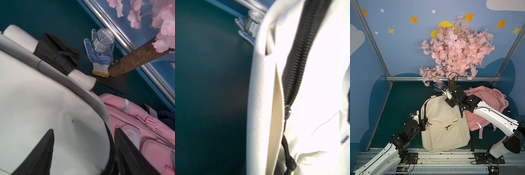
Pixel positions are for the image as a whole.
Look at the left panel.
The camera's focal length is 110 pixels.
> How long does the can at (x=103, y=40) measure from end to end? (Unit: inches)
4.2in
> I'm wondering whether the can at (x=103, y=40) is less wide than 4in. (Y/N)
Y
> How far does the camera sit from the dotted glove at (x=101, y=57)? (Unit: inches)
17.9in
